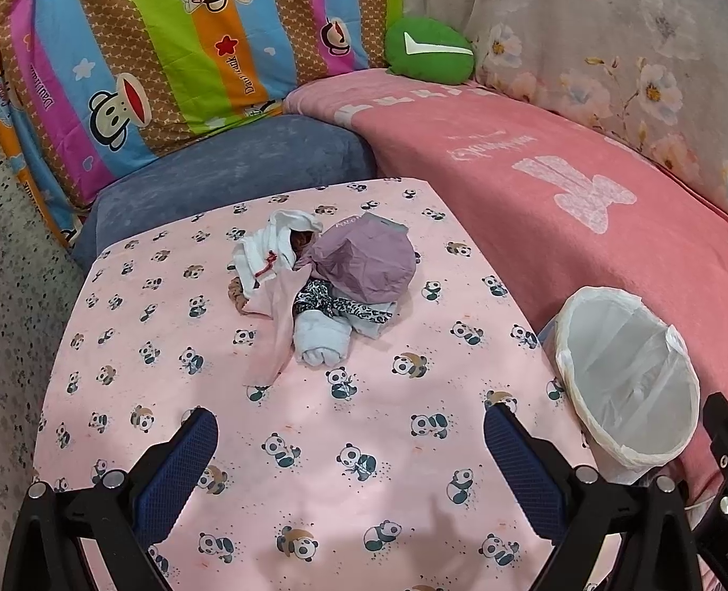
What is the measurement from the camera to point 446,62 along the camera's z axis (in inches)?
38.16

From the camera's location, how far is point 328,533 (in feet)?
0.70

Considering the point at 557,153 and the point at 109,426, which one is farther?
the point at 557,153

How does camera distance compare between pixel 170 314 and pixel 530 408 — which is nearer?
pixel 530 408

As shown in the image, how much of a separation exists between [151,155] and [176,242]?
1.733ft

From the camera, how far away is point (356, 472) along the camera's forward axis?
25.1 centimetres

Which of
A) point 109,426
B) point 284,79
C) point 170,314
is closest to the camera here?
point 109,426

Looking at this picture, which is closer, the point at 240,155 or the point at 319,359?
the point at 319,359

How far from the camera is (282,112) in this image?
968 millimetres

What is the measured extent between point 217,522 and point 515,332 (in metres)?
0.36

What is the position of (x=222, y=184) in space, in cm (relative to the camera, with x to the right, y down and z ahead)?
(-30.6, -24.7, 63.8)

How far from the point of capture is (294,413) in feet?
0.95

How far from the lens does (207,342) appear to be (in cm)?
34.5

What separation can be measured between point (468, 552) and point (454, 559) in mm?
13

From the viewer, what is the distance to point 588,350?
0.43 m

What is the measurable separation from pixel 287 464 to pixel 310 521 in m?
0.06

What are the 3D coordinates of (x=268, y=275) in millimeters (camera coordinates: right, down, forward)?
(-110, -24, 365)

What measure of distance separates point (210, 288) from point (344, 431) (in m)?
0.26

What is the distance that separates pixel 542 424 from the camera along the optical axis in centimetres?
26.8

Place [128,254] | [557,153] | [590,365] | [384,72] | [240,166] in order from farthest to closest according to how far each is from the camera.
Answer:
[384,72] > [240,166] > [557,153] > [128,254] > [590,365]

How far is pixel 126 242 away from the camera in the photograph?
1.675ft

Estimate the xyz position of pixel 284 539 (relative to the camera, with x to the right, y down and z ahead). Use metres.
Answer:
(-0.065, 0.201, 0.209)

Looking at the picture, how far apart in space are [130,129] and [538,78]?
129.0 centimetres
